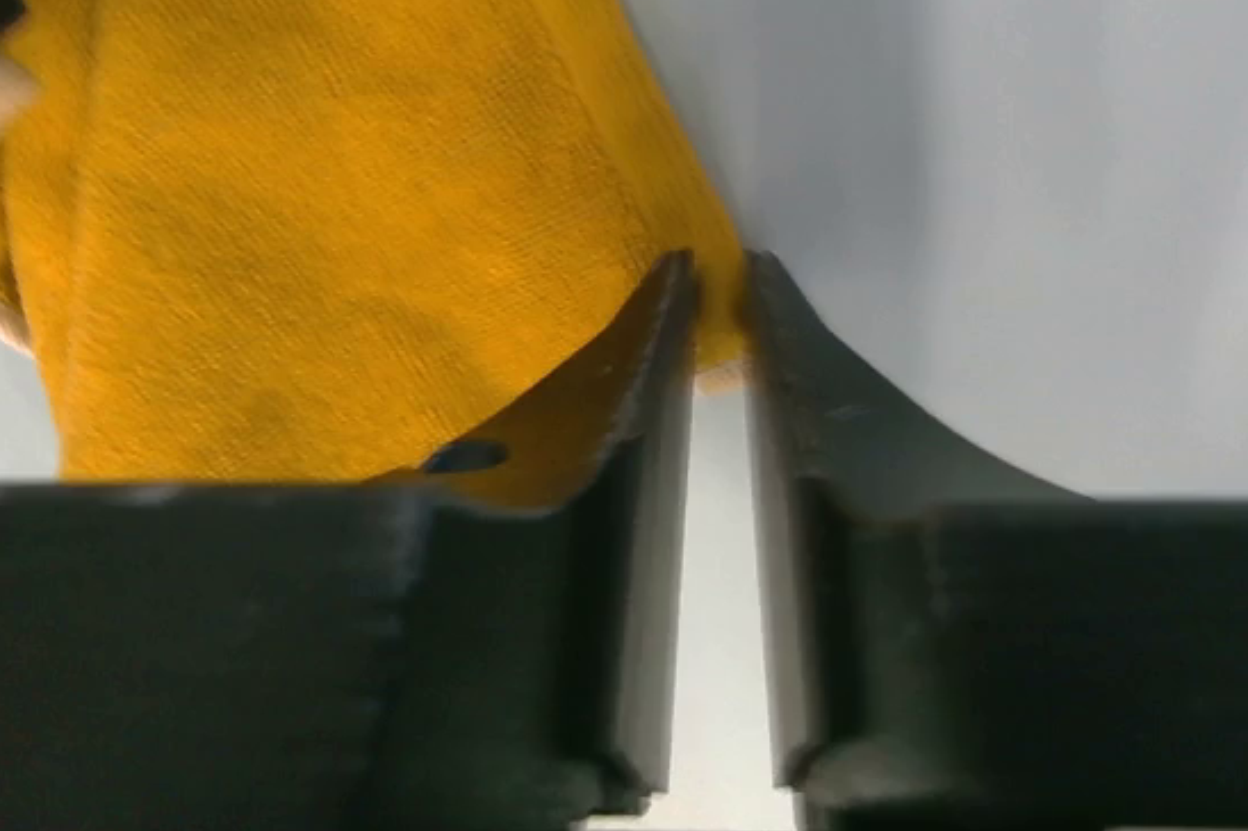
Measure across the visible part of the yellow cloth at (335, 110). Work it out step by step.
Physical span ~ 11.5 cm
Edge pixels: (28, 110), (668, 110)
Span in pixels = 668 - 28 = 640 px
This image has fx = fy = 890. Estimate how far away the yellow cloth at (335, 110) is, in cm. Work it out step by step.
Depth = focal length * physical span / span in pixels = 890 * 11.5 / 640 = 16.0 cm
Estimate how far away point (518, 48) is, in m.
0.152
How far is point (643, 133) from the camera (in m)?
0.151
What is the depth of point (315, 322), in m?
0.164
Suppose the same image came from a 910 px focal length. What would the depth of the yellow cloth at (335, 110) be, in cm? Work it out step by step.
Depth = focal length * physical span / span in pixels = 910 * 11.5 / 640 = 16.4 cm
